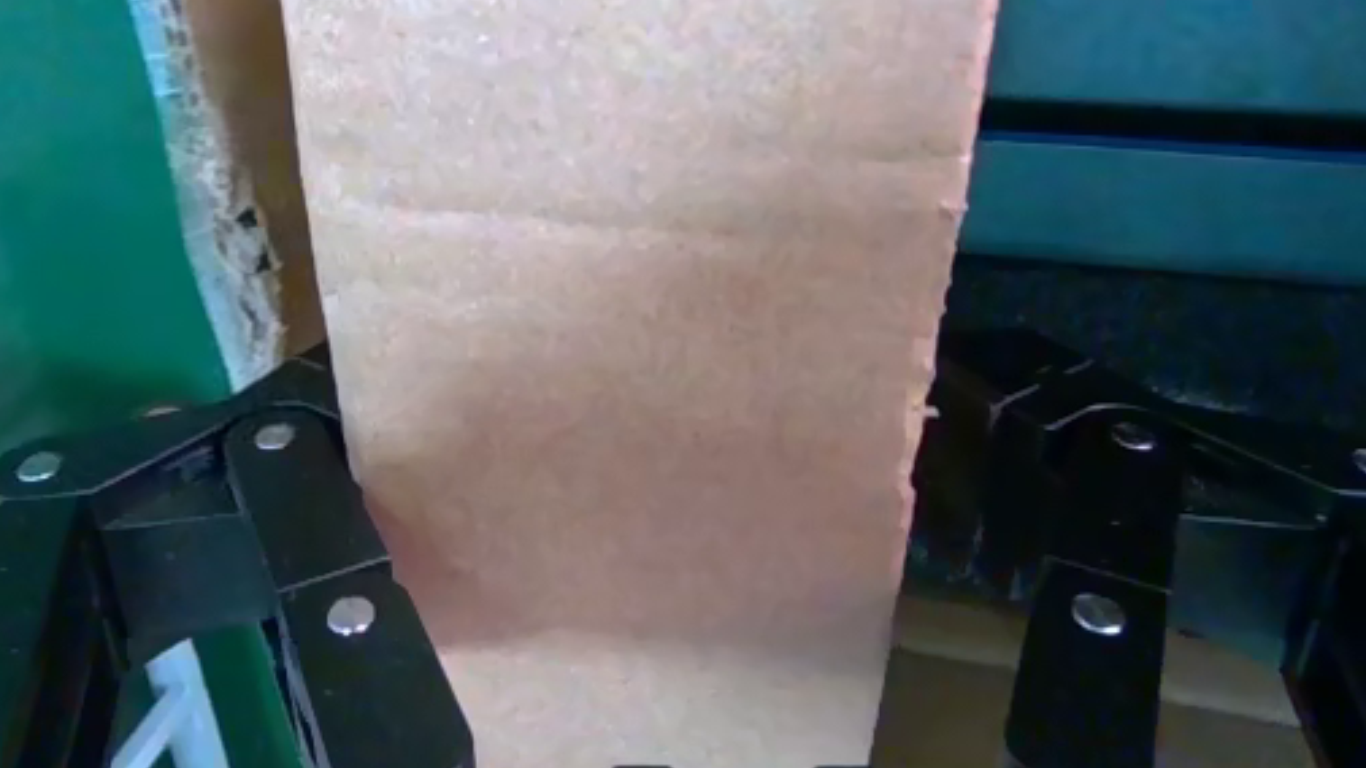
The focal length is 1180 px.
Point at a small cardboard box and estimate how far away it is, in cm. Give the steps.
Position in the image: (639, 201)
Endpoints: (317, 263), (966, 204)
Size in the image = √((966 − 317)² + (263 − 204)²) = 652 px
Physical size ≈ 5.7 cm
Depth = focal length × physical size ÷ size in the image = 1180 × 5.7 ÷ 652 = 10.3 cm
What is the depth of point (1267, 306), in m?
0.325
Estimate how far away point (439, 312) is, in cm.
10.9
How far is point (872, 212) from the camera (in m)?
0.099
